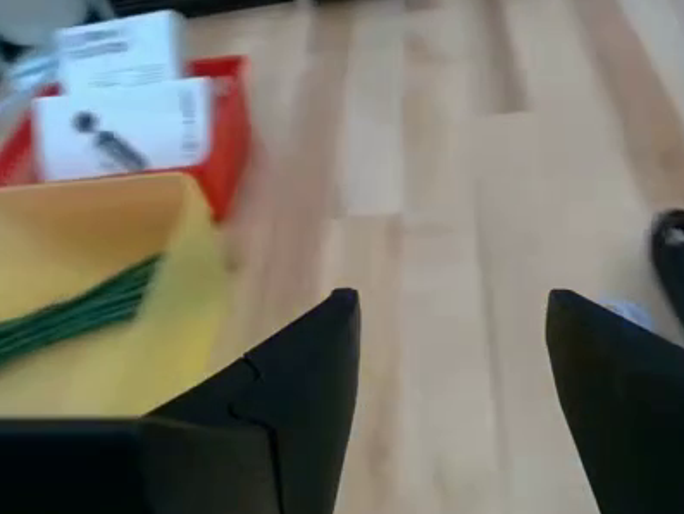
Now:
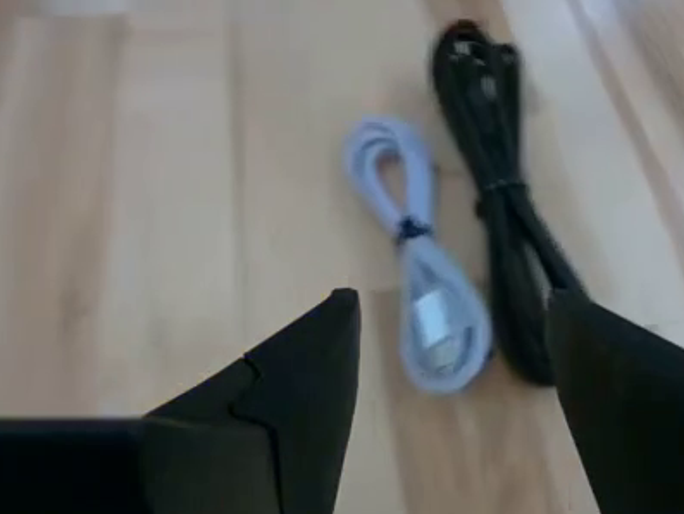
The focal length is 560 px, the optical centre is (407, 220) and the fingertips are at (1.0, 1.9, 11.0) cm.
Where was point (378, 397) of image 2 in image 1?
out of view
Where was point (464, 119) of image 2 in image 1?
[683, 301]
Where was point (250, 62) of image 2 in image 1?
[495, 249]
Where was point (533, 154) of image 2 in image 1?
out of view
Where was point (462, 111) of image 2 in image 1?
[681, 293]
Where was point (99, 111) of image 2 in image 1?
[387, 293]
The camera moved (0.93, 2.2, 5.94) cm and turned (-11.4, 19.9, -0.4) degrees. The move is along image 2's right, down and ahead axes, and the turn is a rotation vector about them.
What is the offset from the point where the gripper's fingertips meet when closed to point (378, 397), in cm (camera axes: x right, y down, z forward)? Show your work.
In image 1: out of view, so can't triangulate
Estimated depth ≈ 17.7 cm
Right of the camera = (x - centre x) × depth / focal length = (378 - 407) × 17.7 / 560 = -0.9 cm
Down from the camera = (y - centre y) × depth / focal length = (397 - 220) × 17.7 / 560 = 5.6 cm
From the fingertips = (right, down, depth) - fingertips = (-0.9, 5.6, 17.7) - (1.0, 1.9, 11.0) = (-1.9, 3.7, 6.7) cm
Between the fingers? no
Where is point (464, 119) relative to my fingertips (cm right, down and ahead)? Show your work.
In image 1: (683, 301)
Lens distortion: small
Corrected for the turn = (683, 301) rotated by (11.4, -19.9, 0.4) degrees = (467, 187)
Parallax in y = 187 - 119 = 68 px
Pixels from centre = 187 - 220 = -33 px
Depth = (focal length × move down - pixels from centre × move ahead) / parallax = (560 × 2.2 - (-33) × 5.94) / 68 = (1232 - (-196.02)) / 68 = 1428.02 / 68 = 21.0 cm
Right of the camera = (x - centre x) × depth / focal length = (464 - 407) × 21.0 / 560 = 2.1 cm
Down from the camera = (y - centre y) × depth / focal length = (119 - 220) × 21.0 / 560 = -3.8 cm
From the fingertips = (right, down, depth) - fingertips = (2.1, -3.8, 21.0) - (1.0, 1.9, 11.0) = (1.1, -5.7, 10.0) cm
Between the fingers? no
